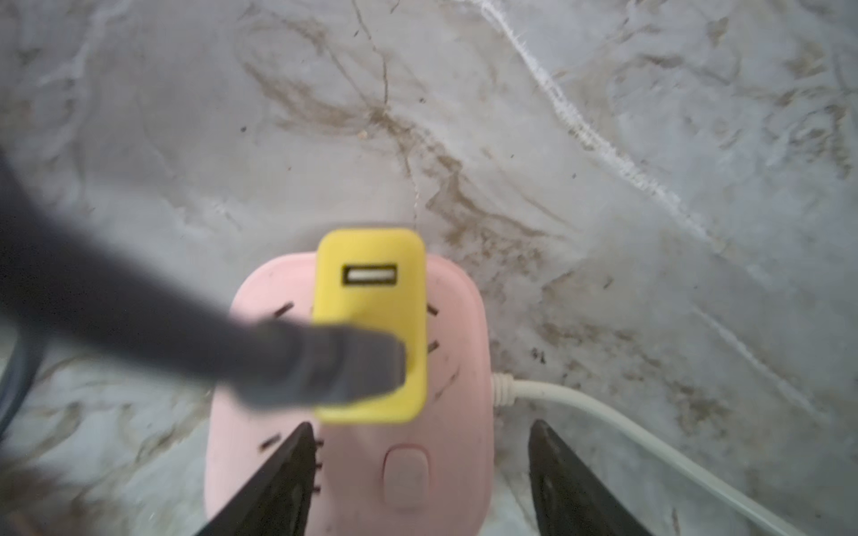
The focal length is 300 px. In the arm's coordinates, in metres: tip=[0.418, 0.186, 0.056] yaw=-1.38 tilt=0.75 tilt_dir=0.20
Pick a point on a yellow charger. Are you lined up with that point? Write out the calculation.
Yellow charger: at (371, 263)
Going straight down, the gripper lands at: (424, 433)
Offset right in the image ≈ -0.012 m
Offset up in the image ≈ 0.042 m
Image right, in the arm's axes = (cos(yaw), sin(yaw)) = (cos(-1.38), sin(-1.38)) = (0.190, -0.982)
Image up, in the arm's axes = (-sin(yaw), cos(yaw)) = (0.982, 0.190)
Move = offset right × image right + offset up × image up = -0.012 × (0.190, -0.982) + 0.042 × (0.982, 0.190) = (0.039, 0.020) m
Target = tip + move = (0.418, 0.186) + (0.039, 0.020) = (0.457, 0.206) m
Distance to move = √(0.039² + 0.020²) = 0.044 m
Lined up (within 0.02 m)? 0.044 ≥ 0.02, so no
